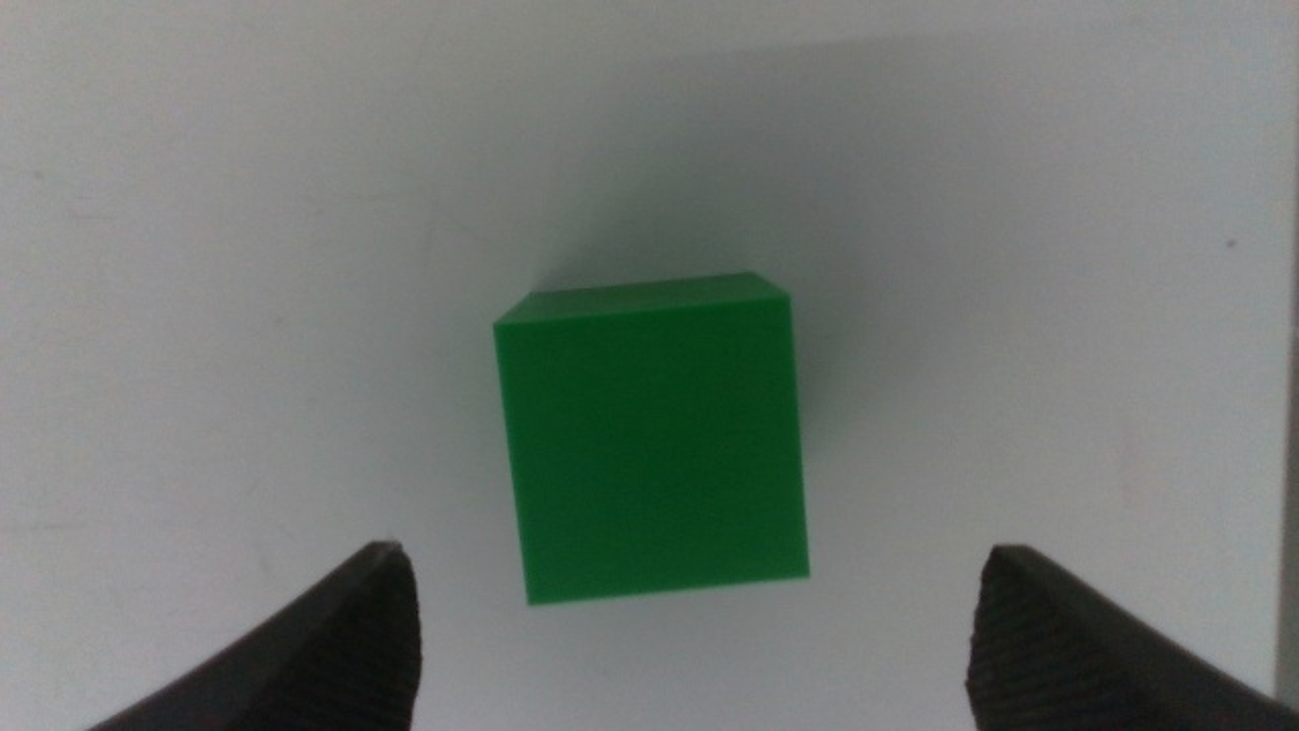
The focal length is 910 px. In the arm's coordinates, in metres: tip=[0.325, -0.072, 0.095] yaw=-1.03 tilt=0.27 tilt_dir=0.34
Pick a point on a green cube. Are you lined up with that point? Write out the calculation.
Green cube: at (646, 366)
Spot straight below the gripper: (672, 545)
Offset right in the picture ≈ -0.004 m
Offset up in the picture ≈ 0.029 m
Picture right, in the arm's axes = (cos(yaw), sin(yaw)) = (cos(-1.03), sin(-1.03)) = (0.515, -0.857)
Picture up, in the arm's axes = (-sin(yaw), cos(yaw)) = (0.857, 0.515)
Move = offset right × picture right + offset up × picture up = -0.004 × (0.515, -0.857) + 0.029 × (0.857, 0.515) = (0.023, 0.018) m
Target = tip + move = (0.325, -0.072) + (0.023, 0.018) = (0.348, -0.054) m
Length of the move = √(0.023² + 0.018²) = 0.029 m
Lined up (within 0.02 m)? 0.029 ≥ 0.02, so no
